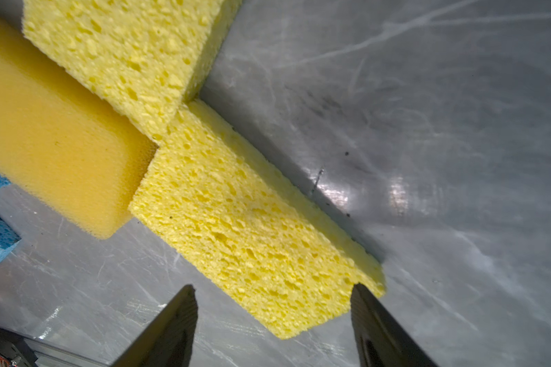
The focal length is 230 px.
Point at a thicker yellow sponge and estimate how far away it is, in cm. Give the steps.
Location: (215, 200)
Edges: (158, 148), (341, 313)
Size in pixels = √((341 − 158)² + (313 − 148)²) = 246 px
True size ≈ 12.1 cm
Distance from the camera = focal length × true size ÷ size in pixels = 230 × 12.1 ÷ 246 = 11.3 cm
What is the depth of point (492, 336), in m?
0.12
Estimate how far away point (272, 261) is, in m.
0.12
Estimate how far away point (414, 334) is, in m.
0.14
